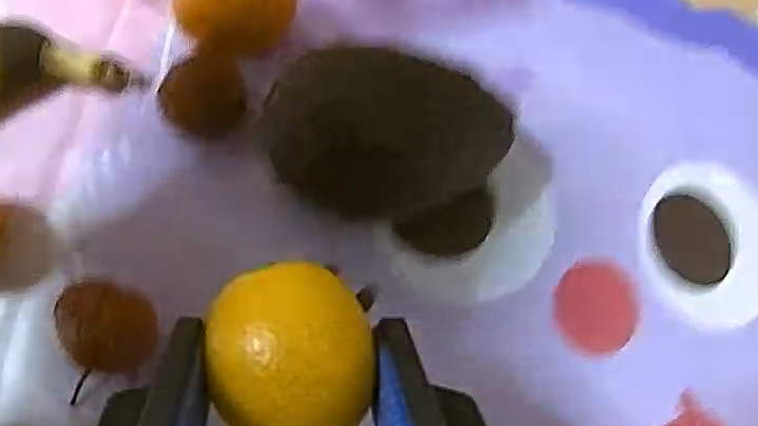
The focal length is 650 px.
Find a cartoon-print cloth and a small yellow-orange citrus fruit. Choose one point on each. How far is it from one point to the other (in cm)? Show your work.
Cartoon-print cloth: at (659, 117), depth ~ 22.9 cm
Small yellow-orange citrus fruit: at (290, 356), depth ~ 9.9 cm
Gap across the image ~ 15.6 cm
Depth gap = 22.9 - 9.9 = 13.0 cm
Total distance = sqrt(gap across the image**2 + depth gap**2) = sqrt(15.6**2 + 13.0**2) = 20.3 cm
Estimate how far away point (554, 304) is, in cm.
20.0
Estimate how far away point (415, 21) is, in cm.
25.1
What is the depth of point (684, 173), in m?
0.218
